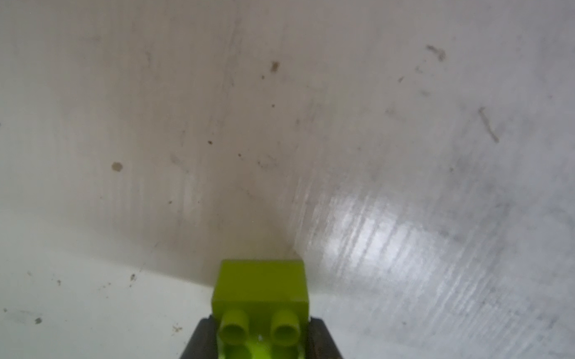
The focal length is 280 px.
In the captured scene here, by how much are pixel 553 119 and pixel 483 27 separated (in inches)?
1.41

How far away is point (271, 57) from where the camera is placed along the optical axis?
0.266 ft

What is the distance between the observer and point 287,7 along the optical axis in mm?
77

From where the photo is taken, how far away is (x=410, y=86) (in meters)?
0.09

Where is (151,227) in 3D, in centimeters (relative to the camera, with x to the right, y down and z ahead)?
(-5.1, 1.7, 9.9)

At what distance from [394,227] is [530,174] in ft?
0.15

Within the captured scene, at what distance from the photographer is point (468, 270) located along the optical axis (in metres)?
0.11

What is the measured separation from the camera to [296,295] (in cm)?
8.9

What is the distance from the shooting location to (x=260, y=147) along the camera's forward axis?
9.0 centimetres

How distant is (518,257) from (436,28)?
82 millimetres

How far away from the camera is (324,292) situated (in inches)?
4.39

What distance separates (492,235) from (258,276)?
83mm

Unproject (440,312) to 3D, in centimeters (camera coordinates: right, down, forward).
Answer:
(6.0, 5.0, 11.7)

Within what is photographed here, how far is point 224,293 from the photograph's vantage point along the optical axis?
8.9cm

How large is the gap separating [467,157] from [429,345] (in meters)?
0.08

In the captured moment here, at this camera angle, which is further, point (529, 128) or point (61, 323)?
point (61, 323)

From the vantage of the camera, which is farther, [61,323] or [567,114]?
[61,323]

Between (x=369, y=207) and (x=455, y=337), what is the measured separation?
2.72 inches

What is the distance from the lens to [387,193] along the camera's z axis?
98 mm

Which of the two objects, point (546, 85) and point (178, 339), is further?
point (178, 339)

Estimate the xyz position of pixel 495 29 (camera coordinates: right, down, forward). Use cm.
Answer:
(5.7, -3.9, 8.2)
